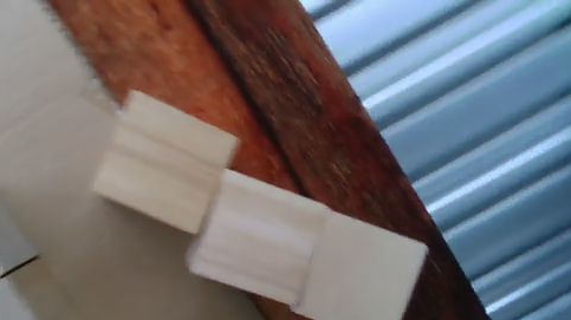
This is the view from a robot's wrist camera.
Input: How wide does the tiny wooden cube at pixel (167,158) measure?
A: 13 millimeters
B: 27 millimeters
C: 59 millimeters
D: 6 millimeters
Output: C: 59 millimeters
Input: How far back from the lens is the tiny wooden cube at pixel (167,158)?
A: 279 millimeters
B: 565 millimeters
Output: A: 279 millimeters
